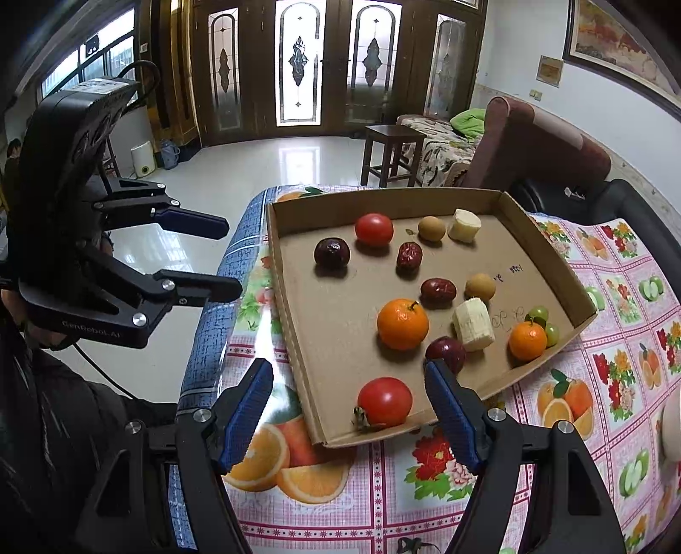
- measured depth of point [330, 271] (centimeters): 22.8
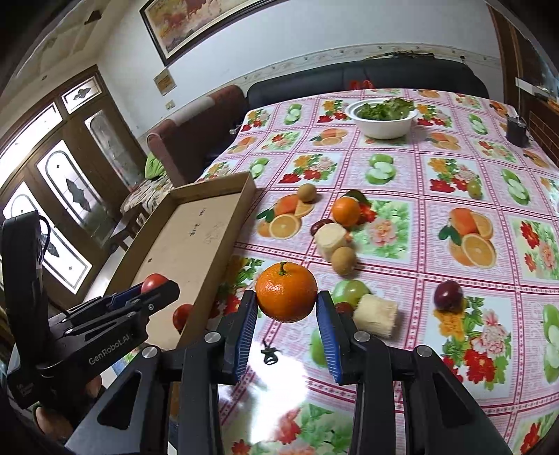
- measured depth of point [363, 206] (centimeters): 26.3
